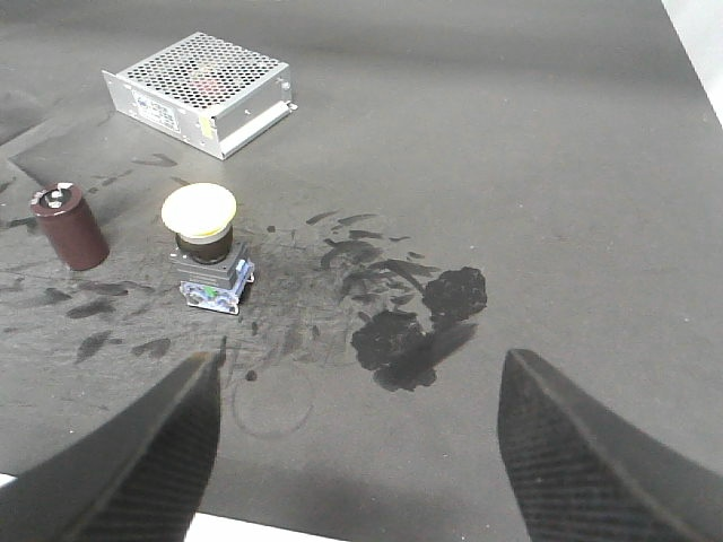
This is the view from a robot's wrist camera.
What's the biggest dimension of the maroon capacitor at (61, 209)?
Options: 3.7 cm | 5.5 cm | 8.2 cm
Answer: 5.5 cm
